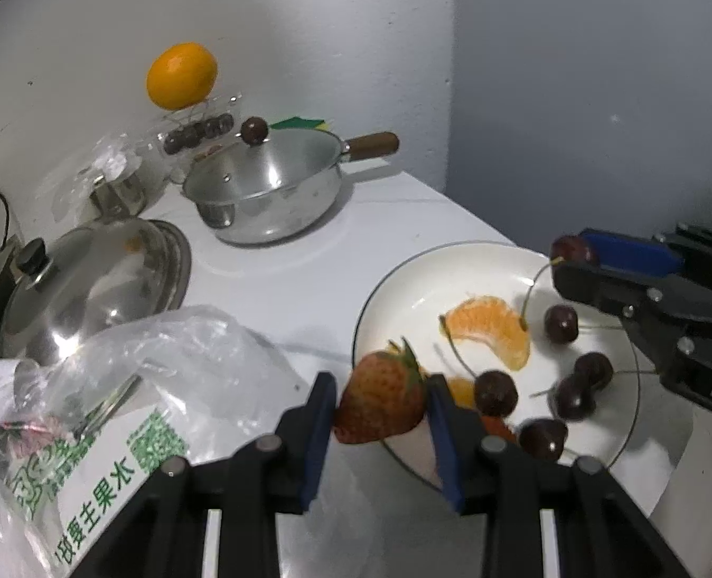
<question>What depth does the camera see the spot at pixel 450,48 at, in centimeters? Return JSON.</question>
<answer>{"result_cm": 56.3}</answer>
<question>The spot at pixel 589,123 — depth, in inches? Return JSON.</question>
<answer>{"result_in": 10.5}</answer>
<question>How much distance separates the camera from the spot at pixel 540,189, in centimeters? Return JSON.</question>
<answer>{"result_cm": 38.1}</answer>
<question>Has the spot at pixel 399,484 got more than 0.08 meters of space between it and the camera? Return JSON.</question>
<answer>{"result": true}</answer>
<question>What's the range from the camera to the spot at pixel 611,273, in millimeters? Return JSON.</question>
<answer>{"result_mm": 100}</answer>
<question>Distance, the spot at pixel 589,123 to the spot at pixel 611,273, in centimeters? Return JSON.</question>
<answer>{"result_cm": 30.0}</answer>
